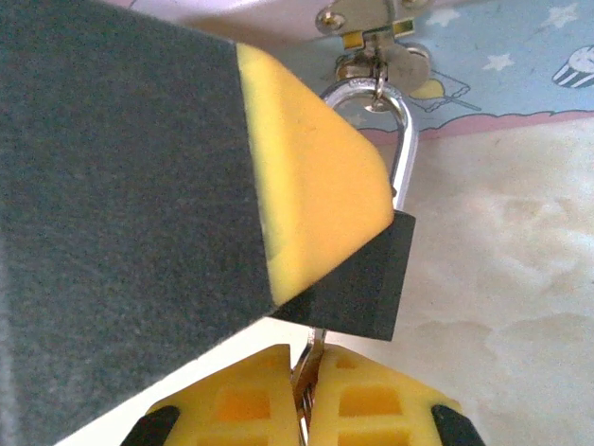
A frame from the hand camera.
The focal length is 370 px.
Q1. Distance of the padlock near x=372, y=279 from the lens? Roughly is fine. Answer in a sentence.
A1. The camera is 3 in from the padlock near x=372, y=279.

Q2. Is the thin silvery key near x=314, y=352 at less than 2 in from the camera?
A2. No

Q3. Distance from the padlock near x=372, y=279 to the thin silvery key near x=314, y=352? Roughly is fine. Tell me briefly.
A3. 1 in

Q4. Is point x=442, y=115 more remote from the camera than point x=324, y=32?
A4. Yes

